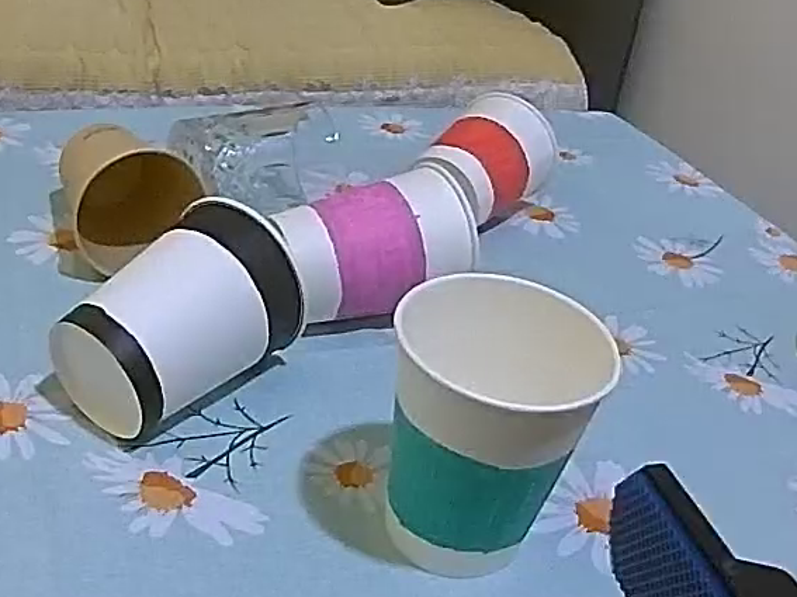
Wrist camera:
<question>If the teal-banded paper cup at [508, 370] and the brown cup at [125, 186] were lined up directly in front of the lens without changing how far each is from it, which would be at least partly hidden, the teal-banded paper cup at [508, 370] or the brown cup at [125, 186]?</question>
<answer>the brown cup</answer>
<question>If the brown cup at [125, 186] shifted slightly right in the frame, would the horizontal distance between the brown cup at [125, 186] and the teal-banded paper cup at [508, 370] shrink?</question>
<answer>yes</answer>
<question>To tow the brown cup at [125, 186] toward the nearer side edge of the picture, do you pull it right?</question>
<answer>no</answer>
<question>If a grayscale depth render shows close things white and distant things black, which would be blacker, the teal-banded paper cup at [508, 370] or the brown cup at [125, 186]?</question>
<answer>the brown cup</answer>
